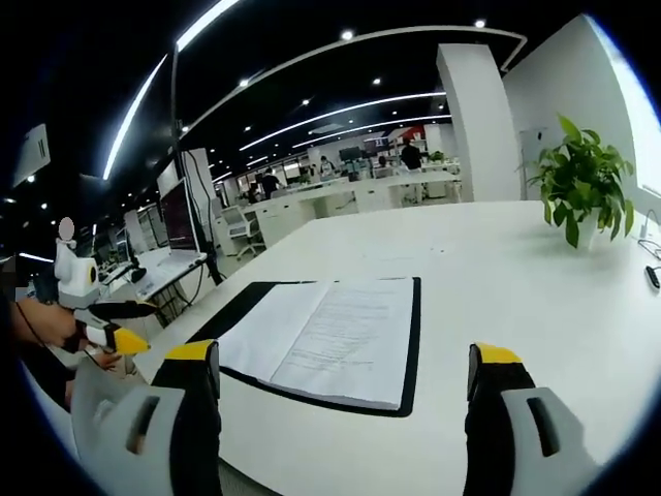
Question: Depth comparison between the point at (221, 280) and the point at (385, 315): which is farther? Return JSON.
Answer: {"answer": "point at (221, 280)"}

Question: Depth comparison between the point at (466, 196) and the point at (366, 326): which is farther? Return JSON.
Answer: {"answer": "point at (466, 196)"}

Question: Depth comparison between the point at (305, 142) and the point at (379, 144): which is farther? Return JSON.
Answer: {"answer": "point at (305, 142)"}

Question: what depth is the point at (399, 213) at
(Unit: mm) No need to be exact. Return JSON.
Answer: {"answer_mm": 1021}

